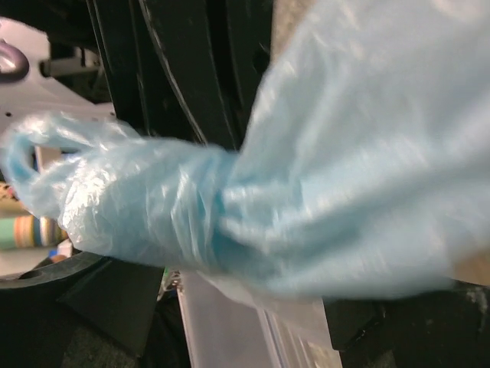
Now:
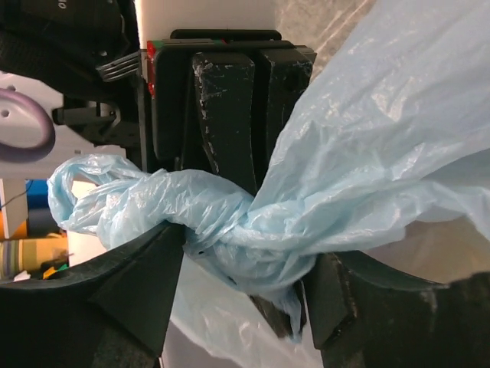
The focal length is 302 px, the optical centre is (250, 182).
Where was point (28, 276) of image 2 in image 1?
[71, 245]
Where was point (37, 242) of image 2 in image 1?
hidden
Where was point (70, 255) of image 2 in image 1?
hidden
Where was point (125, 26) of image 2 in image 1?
out of view
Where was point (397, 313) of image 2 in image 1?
on the gripper
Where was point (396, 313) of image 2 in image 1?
on the gripper
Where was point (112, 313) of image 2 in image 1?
on the gripper
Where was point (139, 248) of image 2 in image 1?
on the gripper
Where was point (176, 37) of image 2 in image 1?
out of view
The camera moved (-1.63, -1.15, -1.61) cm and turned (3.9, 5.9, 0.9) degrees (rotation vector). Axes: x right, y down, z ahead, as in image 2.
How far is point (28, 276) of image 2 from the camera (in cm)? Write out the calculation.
In image 1: (71, 245)
Lens distortion: small
Without the rotation = (71, 245) rotated by (-3.9, -5.9, -0.9) degrees = (24, 276)
Shift in x = 24 - 28 = -4 px, too small to triangulate
Estimated depth ~ 202.9 cm
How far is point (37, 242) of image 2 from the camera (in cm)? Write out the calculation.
In image 1: hidden, so can't triangulate
Estimated depth ~ 219.6 cm
